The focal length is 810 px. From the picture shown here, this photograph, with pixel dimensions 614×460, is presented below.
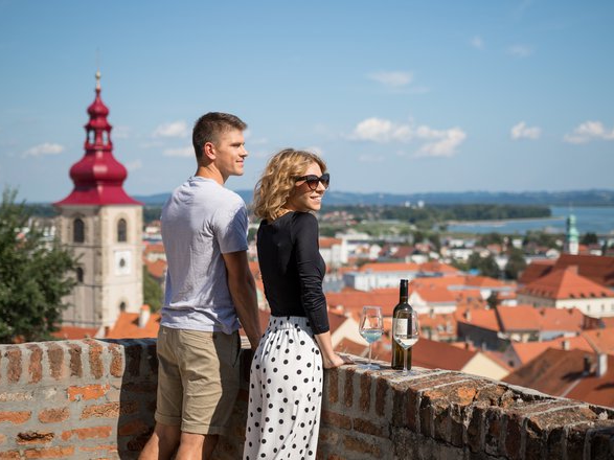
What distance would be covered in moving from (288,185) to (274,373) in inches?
27.2

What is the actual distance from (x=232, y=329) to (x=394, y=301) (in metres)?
50.9

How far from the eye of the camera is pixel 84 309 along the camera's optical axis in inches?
1886

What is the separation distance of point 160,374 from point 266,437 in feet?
2.26

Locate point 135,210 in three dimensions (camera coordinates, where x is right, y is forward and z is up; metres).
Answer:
(-10.19, 48.31, 1.15)

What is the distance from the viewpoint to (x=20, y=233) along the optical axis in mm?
18449

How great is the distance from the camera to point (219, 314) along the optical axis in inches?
129

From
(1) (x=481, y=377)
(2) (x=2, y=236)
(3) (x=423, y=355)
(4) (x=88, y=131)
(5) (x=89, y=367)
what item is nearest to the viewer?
(1) (x=481, y=377)

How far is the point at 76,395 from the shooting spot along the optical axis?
12.4 feet

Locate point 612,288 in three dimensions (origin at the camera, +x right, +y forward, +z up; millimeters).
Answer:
(28363, 75519, -5391)

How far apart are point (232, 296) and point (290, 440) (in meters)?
0.63

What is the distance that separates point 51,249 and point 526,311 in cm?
4057

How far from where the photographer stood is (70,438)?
3806mm

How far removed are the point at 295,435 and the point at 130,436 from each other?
4.16ft

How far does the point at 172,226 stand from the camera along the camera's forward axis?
327cm

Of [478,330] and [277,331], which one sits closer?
[277,331]

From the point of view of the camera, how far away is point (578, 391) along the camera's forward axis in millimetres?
24177

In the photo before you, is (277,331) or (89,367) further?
(89,367)

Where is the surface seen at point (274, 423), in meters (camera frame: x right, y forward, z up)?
(-0.12, 3.01, -0.72)

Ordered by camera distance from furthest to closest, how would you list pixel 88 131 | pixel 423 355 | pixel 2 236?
pixel 88 131 > pixel 423 355 > pixel 2 236

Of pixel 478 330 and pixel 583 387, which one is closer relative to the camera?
pixel 583 387

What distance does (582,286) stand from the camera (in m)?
70.3

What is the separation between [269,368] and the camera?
2986mm
